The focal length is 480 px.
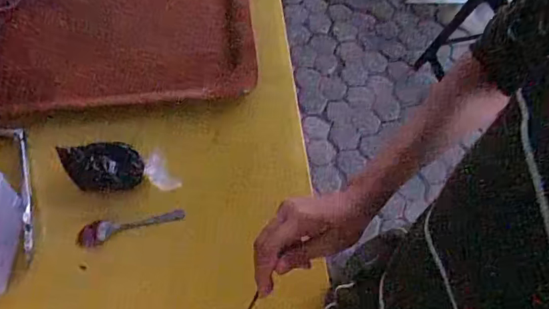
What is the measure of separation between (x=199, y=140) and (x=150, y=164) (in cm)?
9.4

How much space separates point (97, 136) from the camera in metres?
0.673

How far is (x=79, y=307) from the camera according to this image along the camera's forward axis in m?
0.587

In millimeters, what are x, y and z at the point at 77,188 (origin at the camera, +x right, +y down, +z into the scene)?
(-260, 45, 634)

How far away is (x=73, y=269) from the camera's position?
0.601 meters

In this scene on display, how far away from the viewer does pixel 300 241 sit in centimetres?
41.0

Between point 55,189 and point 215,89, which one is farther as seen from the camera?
point 215,89

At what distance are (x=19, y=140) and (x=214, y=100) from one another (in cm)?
28.0

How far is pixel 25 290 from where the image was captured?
0.578 meters

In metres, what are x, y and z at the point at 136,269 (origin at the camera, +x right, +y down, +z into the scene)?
(-0.177, 0.147, 0.614)

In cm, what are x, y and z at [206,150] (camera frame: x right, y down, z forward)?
(-10.0, -0.6, 70.9)

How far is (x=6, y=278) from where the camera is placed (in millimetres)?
573

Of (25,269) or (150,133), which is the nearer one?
(25,269)

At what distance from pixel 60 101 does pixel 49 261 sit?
23.4cm

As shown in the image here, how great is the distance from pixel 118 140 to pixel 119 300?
0.714 ft

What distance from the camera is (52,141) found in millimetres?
680

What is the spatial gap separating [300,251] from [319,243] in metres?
0.018

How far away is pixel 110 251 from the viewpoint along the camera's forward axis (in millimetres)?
615

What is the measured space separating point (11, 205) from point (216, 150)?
275 mm

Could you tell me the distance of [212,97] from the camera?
0.699m

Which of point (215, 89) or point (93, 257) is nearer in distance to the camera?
point (93, 257)
